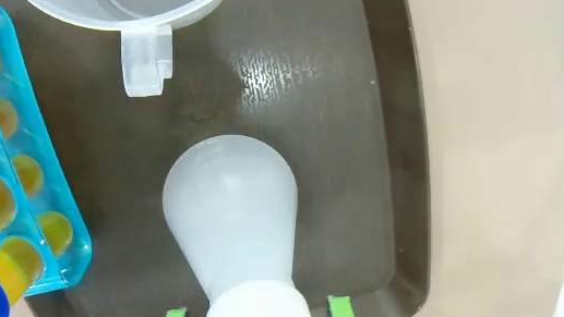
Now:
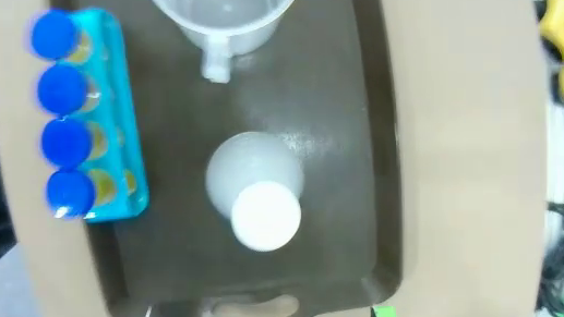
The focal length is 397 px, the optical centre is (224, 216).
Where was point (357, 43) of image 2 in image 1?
out of view
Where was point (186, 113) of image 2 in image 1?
[121, 123]
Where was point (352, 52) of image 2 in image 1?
[350, 3]
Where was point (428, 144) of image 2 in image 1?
[454, 118]
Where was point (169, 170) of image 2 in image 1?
[114, 201]
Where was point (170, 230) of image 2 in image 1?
[132, 273]
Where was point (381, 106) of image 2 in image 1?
[397, 78]
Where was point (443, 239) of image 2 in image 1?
[472, 229]
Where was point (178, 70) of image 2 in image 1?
[100, 63]
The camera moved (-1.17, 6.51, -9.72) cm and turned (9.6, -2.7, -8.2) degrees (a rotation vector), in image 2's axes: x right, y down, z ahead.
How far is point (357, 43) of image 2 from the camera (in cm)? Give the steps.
Match in image 1: out of view, so can't triangulate
Depth by eye ≈ 31.7 cm
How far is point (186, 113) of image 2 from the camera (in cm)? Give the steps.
Match in image 1: (121, 123)
Lens distortion: small
With the camera's turn undone = (121, 123) rotated by (-9.6, 2.7, 8.2) degrees = (152, 180)
Shift in y = 180 − 113 = 67 px
Pixels from centre = 180 − 216 = -36 px
Depth = (focal length × move down − pixels from centre × move ahead) / shift = (397 × 6.51 − (-36) × (-9.72)) / 67 = (2584.47 − 349.92) / 67 = 2234.55 / 67 = 33.4 cm
